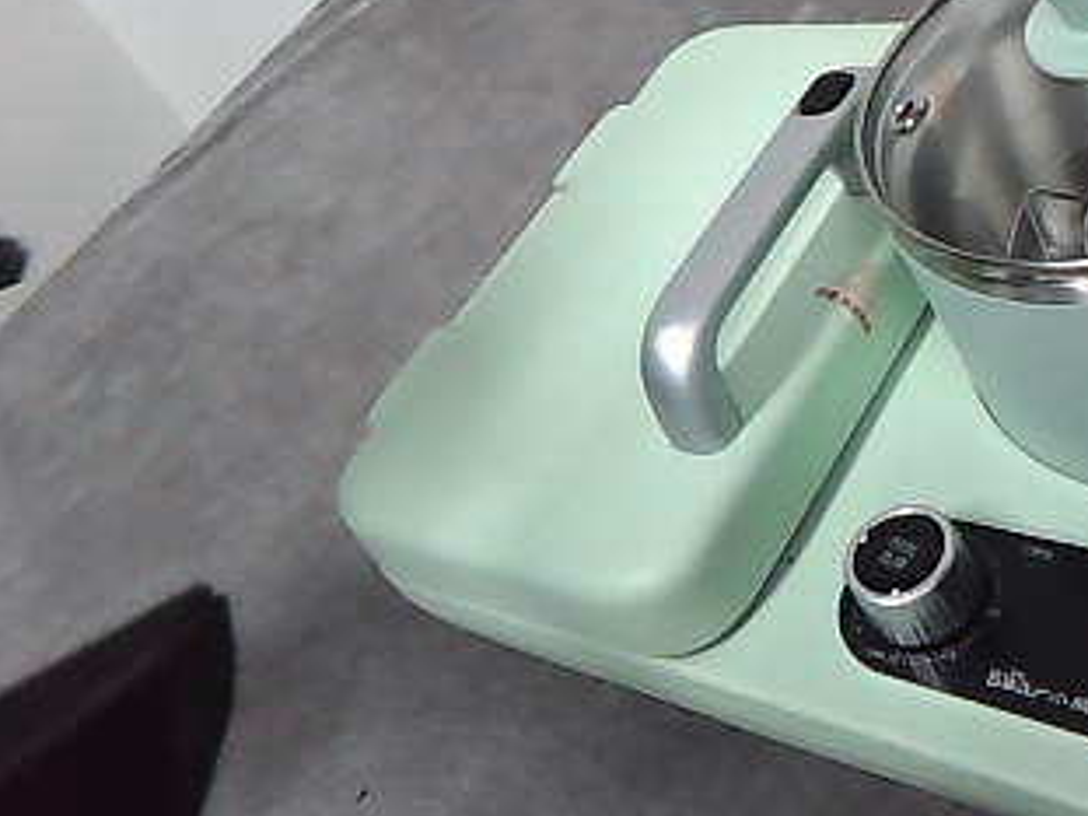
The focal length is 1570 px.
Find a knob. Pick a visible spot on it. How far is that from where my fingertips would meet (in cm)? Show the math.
Where the fingertips would meet: pixel (789, 633), depth ≈ 12.3 cm
Knob: pixel (914, 576), depth ≈ 42.3 cm
Ahead = object depth - fingertip depth = 42.3 - 12.3 = 30.0 cm
Right of the fingertips ≈ 3.6 cm
Down from the fingertips ≈ 5.7 cm
Distance = sqrt(ahead^2 + right^2 + down^2) = sqrt(30.0^2 + 3.6^2 + 5.7^2) = 30.7 cm
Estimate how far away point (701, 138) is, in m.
0.594
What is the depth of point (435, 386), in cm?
54.9
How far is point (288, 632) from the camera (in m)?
0.627
